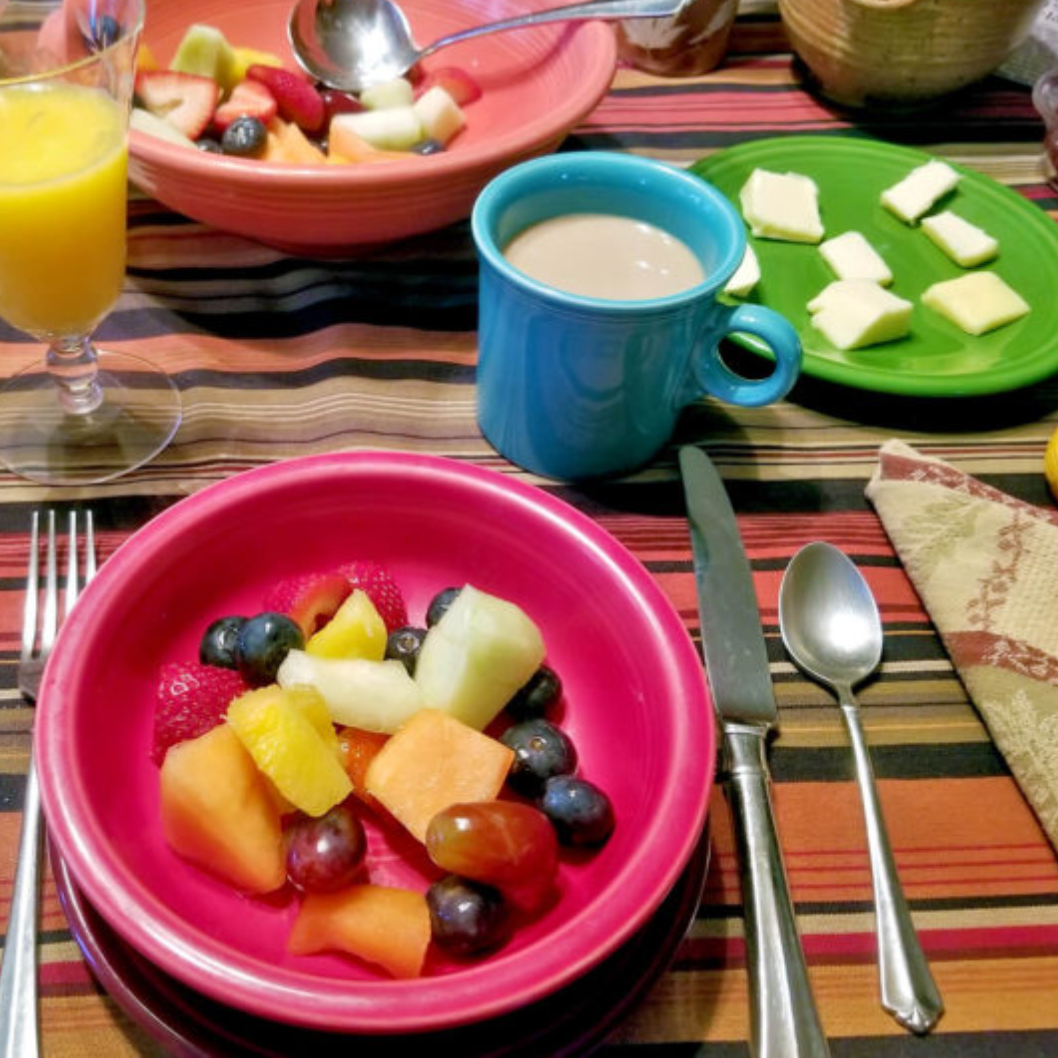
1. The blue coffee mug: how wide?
3.9in
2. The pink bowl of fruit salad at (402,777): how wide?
6.5in
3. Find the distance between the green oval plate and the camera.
19.5in
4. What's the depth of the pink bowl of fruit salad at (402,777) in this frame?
12.5in
